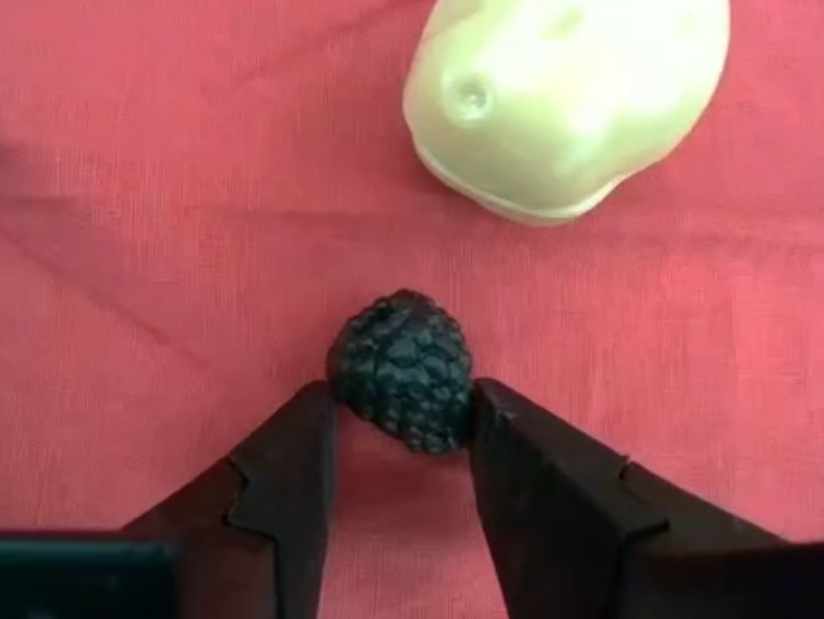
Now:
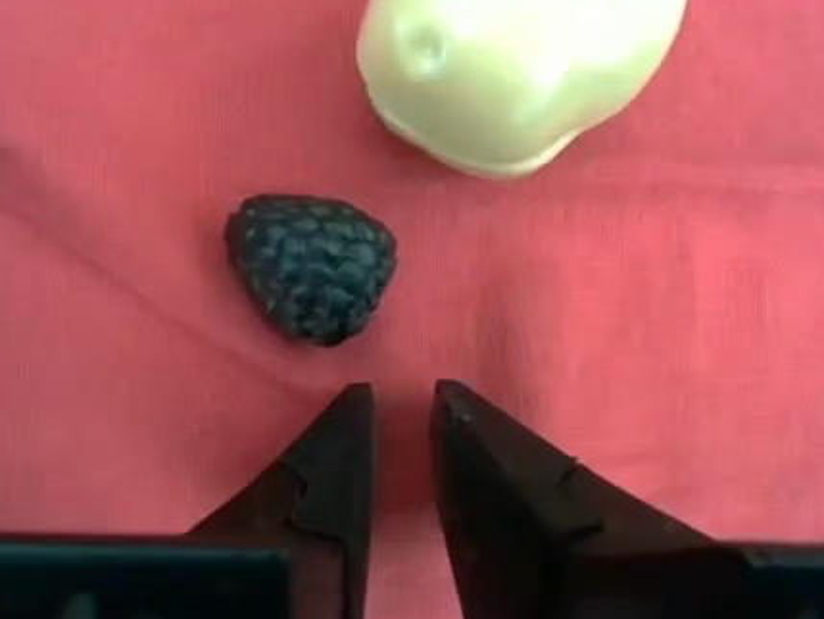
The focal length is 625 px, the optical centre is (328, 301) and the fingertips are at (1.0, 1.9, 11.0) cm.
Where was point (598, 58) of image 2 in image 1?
[641, 109]
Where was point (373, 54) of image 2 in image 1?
[419, 105]
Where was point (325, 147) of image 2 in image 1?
[371, 193]
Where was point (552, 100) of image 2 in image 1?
[596, 151]
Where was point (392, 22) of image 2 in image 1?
[438, 74]
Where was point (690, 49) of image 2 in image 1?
[732, 98]
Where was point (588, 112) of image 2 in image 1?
[633, 159]
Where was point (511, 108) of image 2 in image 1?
[555, 159]
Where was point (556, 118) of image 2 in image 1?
[600, 166]
